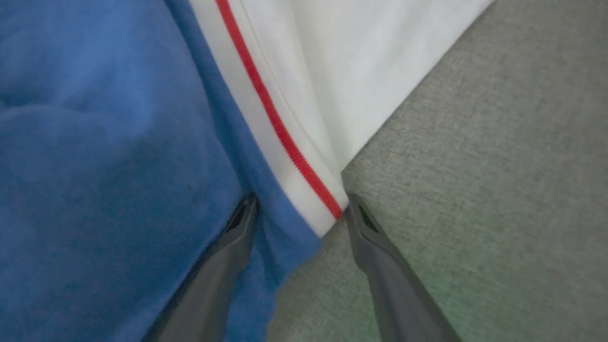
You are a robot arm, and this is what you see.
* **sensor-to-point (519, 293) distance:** 8.6 centimeters
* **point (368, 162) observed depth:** 10.2 centimeters
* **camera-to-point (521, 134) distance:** 9.0 centimeters
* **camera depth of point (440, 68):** 9.8 centimeters
